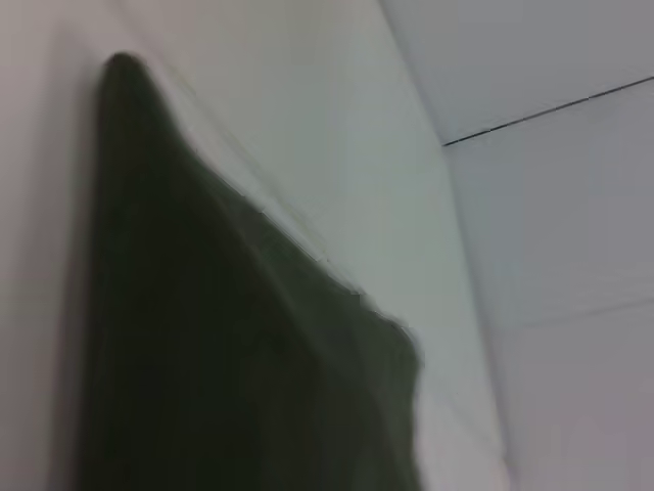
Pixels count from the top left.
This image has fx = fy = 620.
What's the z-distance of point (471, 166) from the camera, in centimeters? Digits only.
108.0
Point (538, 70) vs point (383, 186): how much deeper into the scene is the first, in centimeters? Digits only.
33.9
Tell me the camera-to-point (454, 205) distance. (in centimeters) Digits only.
106.0
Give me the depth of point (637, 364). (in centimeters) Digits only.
81.2
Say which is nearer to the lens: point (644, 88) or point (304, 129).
point (304, 129)
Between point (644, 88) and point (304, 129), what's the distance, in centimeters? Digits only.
76.0
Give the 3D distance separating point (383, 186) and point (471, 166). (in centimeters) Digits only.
46.1
